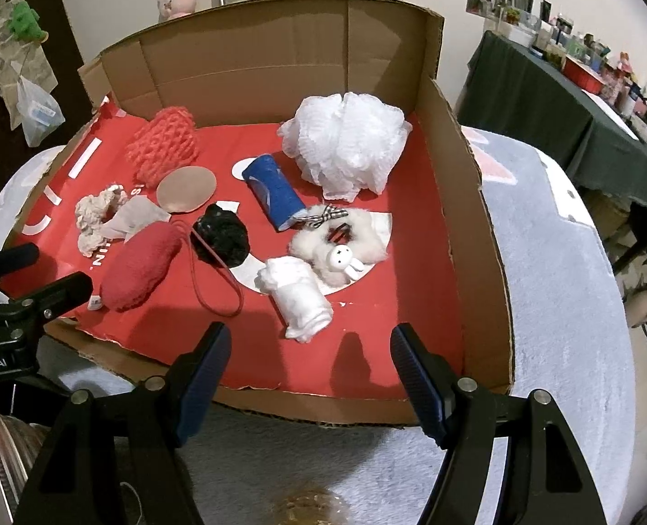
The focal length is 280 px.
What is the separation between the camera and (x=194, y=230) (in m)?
0.161

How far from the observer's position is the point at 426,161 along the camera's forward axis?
201mm

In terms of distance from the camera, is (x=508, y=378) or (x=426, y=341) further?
(x=426, y=341)

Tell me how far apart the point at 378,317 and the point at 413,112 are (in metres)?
0.202

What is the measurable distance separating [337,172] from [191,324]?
14.0 cm

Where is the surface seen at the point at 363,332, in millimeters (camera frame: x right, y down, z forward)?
(24, 41, 159)

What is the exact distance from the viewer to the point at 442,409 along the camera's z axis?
67mm

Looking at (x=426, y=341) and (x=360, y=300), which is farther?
(x=360, y=300)

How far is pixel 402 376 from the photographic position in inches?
3.81

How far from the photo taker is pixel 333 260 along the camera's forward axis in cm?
16.3

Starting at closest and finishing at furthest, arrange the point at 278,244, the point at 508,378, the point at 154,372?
1. the point at 508,378
2. the point at 154,372
3. the point at 278,244

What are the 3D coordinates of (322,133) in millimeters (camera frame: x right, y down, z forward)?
(0, -88, 177)

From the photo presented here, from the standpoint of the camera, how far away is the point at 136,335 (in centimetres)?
15.1

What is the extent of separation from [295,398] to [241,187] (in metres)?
0.169

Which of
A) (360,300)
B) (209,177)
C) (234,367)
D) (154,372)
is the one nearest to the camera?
(154,372)

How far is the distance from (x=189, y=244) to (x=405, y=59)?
9.47 inches

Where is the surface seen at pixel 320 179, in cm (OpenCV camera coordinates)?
(-0.2, -5.9, 19.6)

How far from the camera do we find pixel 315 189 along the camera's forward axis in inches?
8.64

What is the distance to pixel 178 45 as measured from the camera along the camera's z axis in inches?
7.34

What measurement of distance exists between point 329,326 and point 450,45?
1.179 meters

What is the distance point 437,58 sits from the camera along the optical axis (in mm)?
166

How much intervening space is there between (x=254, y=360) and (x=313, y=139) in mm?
147

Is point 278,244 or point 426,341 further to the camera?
point 278,244
